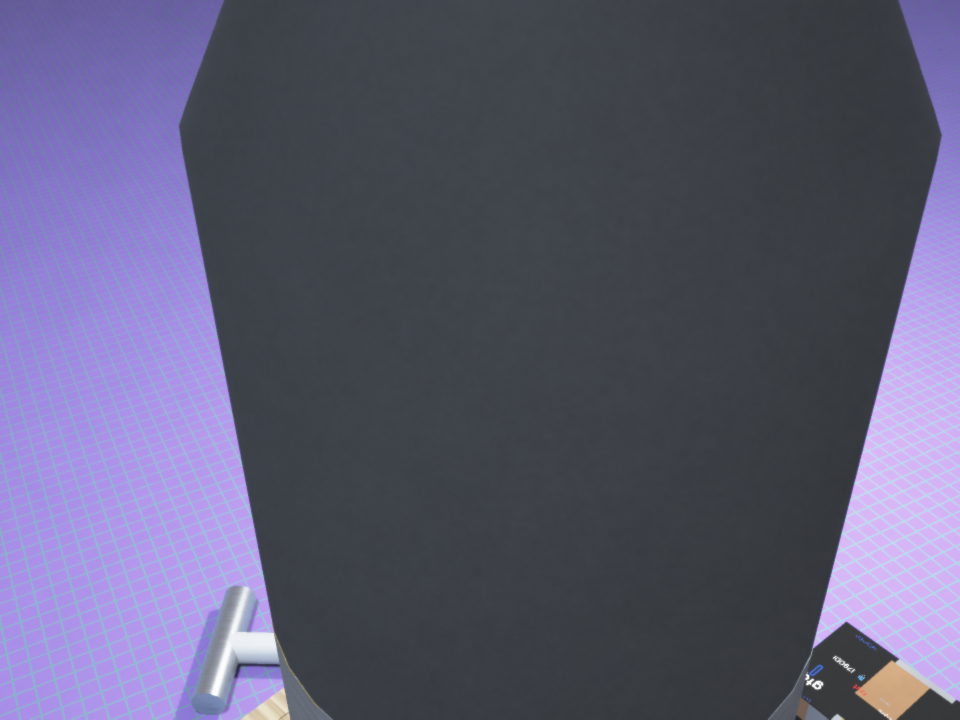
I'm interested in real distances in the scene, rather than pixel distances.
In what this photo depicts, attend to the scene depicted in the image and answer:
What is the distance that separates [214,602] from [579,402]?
86.8cm

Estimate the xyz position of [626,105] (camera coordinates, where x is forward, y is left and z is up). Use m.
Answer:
(0.088, -0.012, 0.022)

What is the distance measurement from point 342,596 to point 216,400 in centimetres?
105.7

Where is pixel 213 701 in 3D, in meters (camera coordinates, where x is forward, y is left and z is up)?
(0.801, 0.205, -0.263)

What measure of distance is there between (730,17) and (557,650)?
6.9 centimetres

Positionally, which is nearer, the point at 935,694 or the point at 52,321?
the point at 935,694

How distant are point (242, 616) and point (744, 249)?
2.732 ft

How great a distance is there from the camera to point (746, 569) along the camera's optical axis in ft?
0.384

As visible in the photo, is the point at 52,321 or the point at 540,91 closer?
the point at 540,91

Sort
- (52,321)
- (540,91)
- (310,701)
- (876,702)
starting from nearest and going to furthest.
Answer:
1. (540,91)
2. (310,701)
3. (876,702)
4. (52,321)

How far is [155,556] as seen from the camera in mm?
951

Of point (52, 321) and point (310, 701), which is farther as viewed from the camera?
point (52, 321)

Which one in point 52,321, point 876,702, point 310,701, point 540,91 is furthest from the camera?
point 52,321

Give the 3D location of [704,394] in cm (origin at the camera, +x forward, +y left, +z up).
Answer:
(9.9, -2.1, -0.3)

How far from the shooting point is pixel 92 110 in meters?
1.858

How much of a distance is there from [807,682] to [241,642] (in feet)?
1.451

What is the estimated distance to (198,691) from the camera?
799 millimetres

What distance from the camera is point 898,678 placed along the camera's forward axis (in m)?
0.783

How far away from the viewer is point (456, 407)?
0.326 ft

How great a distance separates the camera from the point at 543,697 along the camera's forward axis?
4.81 inches

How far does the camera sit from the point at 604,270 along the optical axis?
0.293 feet

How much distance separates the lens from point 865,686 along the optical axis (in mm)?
778
